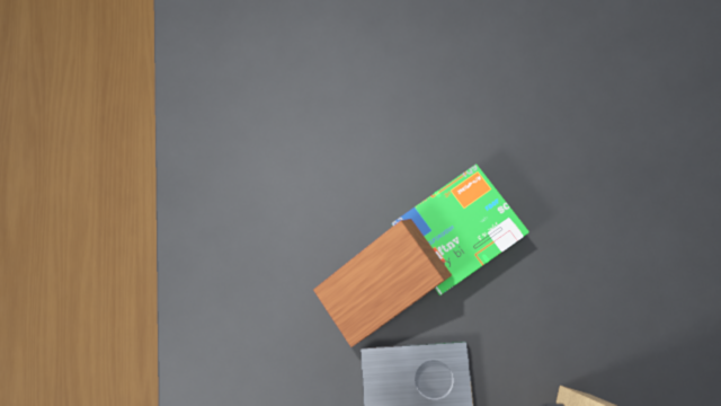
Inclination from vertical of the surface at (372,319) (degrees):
68
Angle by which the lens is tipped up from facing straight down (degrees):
13
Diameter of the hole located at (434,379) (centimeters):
2.9
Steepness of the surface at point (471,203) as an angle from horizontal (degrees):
0
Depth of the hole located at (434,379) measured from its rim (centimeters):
1.0
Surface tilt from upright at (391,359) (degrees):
90
